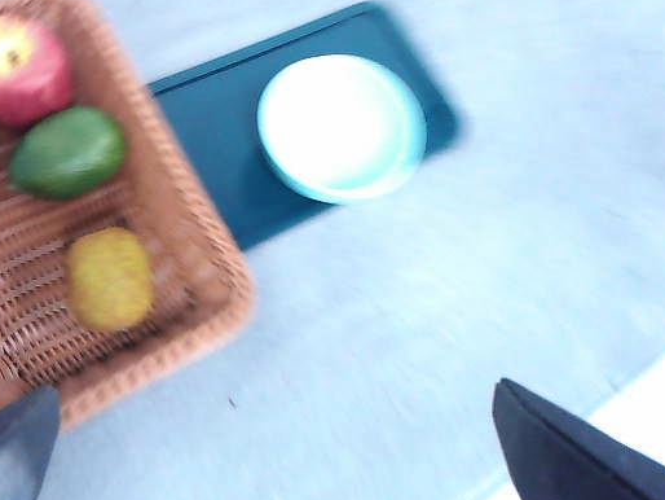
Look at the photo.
- Can u tell how long the green fruit at pixel (67, 150) is
[1] 16.1 centimetres
[2] 8.3 centimetres
- 2
- Let me know whether the green fruit at pixel (67, 150) exceeds 2.9 centimetres in width.
[1] No
[2] Yes
- 2
- Check whether the width of the yellowish fruit at pixel (110, 280) is under 2 centimetres.
[1] No
[2] Yes
- 1
- How distant is the green fruit at pixel (67, 150) from the red apple at pixel (17, 68)?
[1] 6.2 centimetres
[2] 3.7 centimetres
- 1
